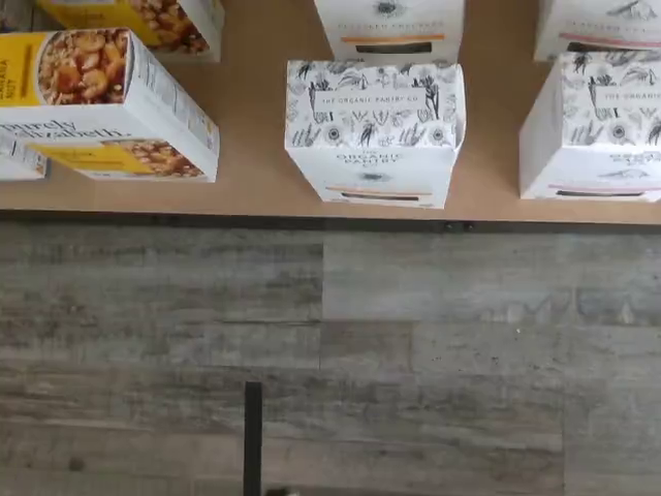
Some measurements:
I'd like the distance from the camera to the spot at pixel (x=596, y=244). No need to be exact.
approx. 64 cm
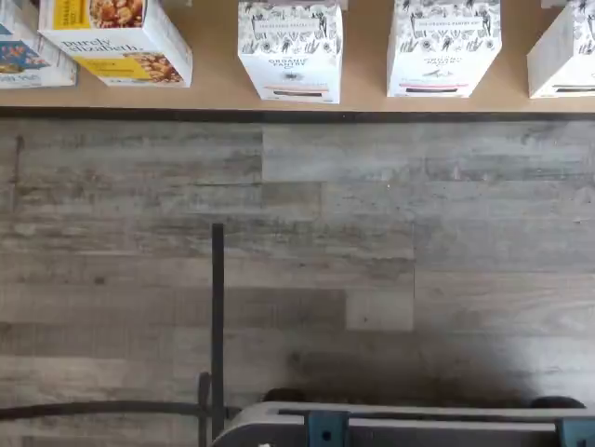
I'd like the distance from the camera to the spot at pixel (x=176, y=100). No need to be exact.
approx. 86 cm
